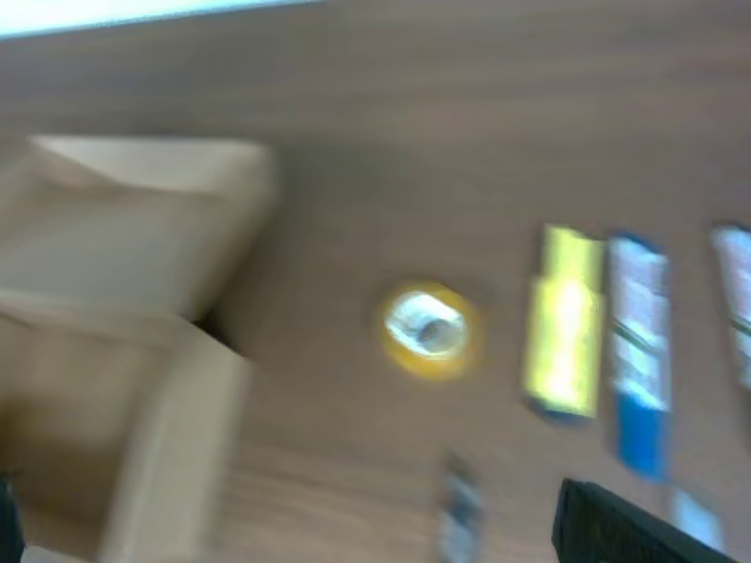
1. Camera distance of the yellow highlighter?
Around 13.2 inches.
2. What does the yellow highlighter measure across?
Around 1.6 inches.
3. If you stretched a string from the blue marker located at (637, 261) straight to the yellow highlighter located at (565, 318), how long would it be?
Around 2.4 inches.
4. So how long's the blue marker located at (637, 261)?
Around 5.7 inches.
